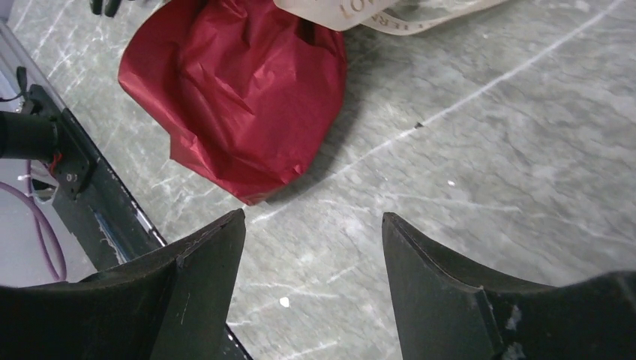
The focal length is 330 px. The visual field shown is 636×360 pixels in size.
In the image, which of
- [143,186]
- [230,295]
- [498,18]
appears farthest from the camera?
[143,186]

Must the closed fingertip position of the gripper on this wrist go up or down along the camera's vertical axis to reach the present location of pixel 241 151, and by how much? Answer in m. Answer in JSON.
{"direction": "up", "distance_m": 0.040}

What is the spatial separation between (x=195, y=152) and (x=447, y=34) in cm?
20.5

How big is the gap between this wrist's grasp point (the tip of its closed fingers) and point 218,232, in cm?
4.7

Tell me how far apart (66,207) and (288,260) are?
1.235ft

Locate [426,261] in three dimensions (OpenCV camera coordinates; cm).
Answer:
(2.7, 2.2, 8.7)

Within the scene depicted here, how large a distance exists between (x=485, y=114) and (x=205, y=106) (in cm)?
20.7

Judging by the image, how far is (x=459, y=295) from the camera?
0.210 feet

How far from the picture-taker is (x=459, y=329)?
0.212 feet

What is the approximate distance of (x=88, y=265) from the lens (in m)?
0.438

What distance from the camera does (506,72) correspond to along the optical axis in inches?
8.74

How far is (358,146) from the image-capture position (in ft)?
0.885

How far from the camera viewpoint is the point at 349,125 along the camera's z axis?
27.3 centimetres

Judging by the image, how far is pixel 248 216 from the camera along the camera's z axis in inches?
12.63

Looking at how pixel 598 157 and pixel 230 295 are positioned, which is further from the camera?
pixel 598 157

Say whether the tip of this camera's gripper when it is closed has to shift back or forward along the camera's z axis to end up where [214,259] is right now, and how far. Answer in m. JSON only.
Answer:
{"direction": "back", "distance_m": 0.040}

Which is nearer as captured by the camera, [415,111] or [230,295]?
[230,295]

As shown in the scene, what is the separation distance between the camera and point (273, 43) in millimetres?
234

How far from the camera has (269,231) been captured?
31.0 centimetres

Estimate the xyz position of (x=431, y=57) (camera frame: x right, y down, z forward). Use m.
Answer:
(0.081, -0.091, 0.244)

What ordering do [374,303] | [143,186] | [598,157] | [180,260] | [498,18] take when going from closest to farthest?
1. [180,260]
2. [598,157]
3. [498,18]
4. [374,303]
5. [143,186]

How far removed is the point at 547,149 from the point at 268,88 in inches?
7.60

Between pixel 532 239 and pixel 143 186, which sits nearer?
pixel 532 239

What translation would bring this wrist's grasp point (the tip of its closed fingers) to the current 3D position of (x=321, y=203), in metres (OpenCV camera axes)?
(0.003, 0.003, 0.136)

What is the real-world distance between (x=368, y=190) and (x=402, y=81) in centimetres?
9.0

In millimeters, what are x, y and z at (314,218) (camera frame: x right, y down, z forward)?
(-8, 35, 288)

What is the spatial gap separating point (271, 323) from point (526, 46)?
0.308m
